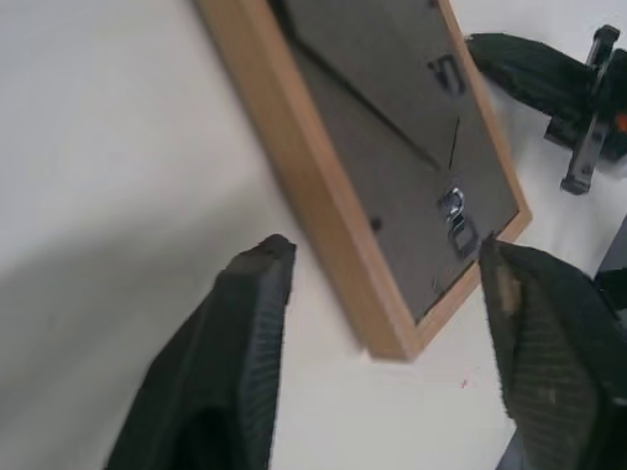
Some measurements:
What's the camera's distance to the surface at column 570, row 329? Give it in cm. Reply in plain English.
The camera depth at the surface at column 570, row 329 is 6.5 cm.

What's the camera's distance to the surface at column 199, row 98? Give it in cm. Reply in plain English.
The camera depth at the surface at column 199, row 98 is 16.9 cm.

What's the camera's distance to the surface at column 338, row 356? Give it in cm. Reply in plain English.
The camera depth at the surface at column 338, row 356 is 19.7 cm.

